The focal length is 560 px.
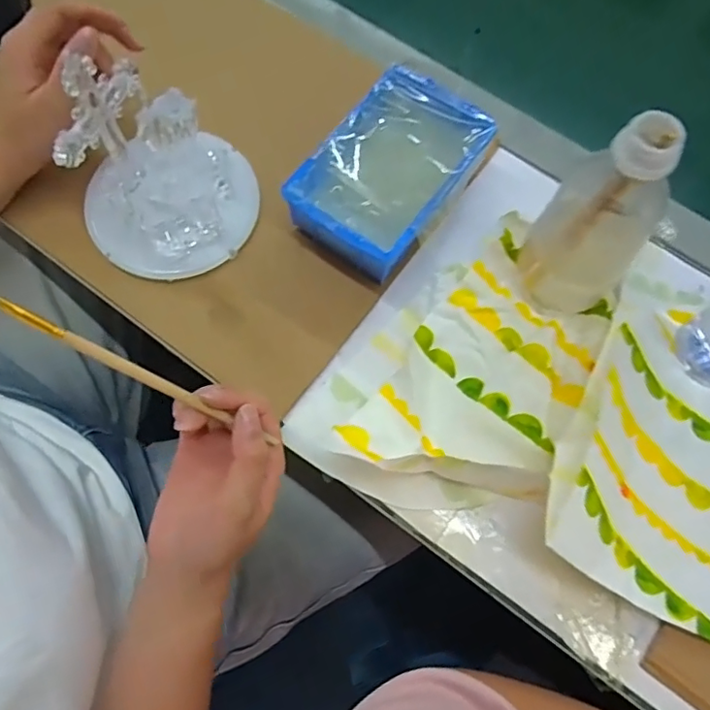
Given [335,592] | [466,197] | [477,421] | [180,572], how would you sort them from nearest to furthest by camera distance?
[180,572] < [477,421] < [466,197] < [335,592]

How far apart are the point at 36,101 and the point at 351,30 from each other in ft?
0.890

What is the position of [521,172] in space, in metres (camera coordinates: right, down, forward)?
(0.138, -0.151, 0.463)

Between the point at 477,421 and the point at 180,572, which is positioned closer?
the point at 180,572

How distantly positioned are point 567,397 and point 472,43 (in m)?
0.480

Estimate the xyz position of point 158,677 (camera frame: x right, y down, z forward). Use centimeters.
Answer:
(-11.3, 18.5, 32.2)

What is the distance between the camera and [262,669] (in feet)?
3.294

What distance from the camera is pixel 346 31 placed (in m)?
0.501

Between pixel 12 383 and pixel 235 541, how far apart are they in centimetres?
30.0

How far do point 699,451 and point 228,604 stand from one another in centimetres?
38.1

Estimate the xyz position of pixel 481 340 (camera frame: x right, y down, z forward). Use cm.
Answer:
(9.1, -1.0, 40.5)

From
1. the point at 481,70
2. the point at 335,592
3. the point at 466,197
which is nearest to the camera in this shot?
the point at 466,197

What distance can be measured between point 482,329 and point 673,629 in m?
0.225

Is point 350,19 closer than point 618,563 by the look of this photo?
No

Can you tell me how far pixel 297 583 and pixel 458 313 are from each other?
0.276m

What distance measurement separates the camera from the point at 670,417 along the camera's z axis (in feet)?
1.308

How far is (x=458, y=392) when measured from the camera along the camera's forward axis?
1.297 ft

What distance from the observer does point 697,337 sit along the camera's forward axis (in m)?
0.407

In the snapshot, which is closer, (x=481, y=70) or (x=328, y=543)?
(x=328, y=543)

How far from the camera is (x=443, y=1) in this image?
659 mm

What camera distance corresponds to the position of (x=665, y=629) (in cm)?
35.4

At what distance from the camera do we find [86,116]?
0.355 metres

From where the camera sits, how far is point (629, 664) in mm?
357
